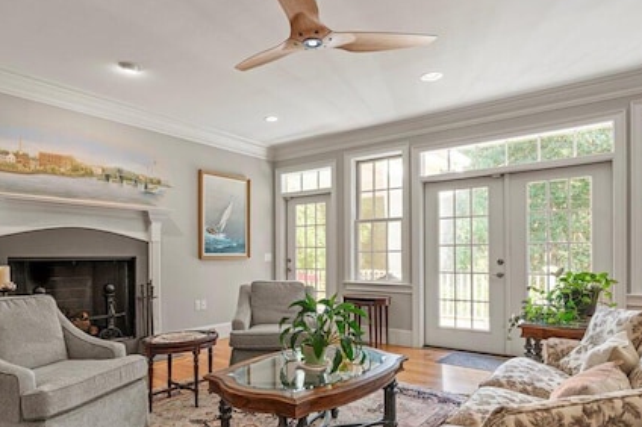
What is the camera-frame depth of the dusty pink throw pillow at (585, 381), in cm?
146.1
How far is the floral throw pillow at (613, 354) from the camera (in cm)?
187.9
